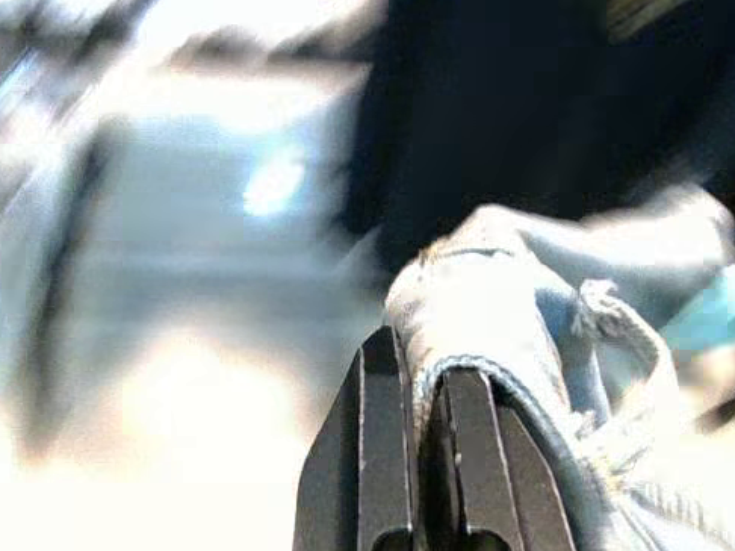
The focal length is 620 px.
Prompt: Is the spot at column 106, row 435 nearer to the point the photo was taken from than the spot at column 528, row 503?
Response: nope

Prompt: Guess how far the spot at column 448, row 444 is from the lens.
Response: 2.9 in

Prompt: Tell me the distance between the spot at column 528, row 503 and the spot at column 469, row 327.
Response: 1.1 in

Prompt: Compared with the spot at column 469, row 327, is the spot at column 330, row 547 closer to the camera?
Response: yep

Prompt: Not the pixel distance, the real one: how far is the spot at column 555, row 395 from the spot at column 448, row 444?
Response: 0.7 in

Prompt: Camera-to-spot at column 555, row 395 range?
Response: 3.2 in

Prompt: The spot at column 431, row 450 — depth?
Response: 3.1 in

